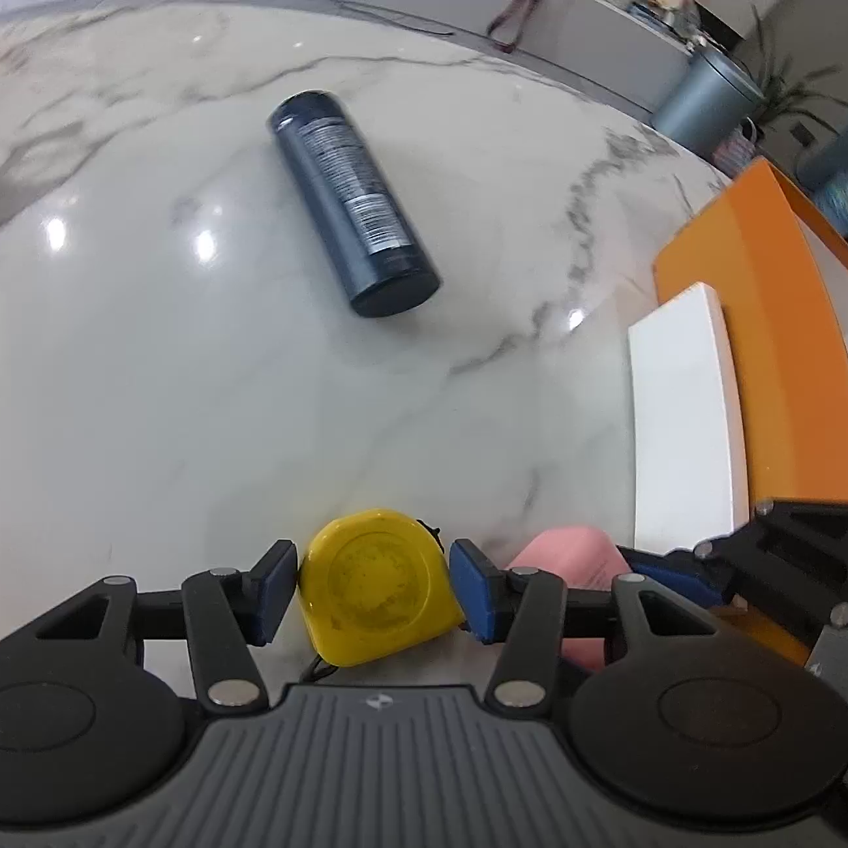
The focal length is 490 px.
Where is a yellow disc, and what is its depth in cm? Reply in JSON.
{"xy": [374, 575], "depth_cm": 13.7}
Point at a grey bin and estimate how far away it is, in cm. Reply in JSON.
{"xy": [715, 95], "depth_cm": 92.6}
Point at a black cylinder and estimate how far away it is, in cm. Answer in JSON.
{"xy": [381, 263], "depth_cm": 18.1}
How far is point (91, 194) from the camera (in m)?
0.194
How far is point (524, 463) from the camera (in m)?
0.202
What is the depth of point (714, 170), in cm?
37.9
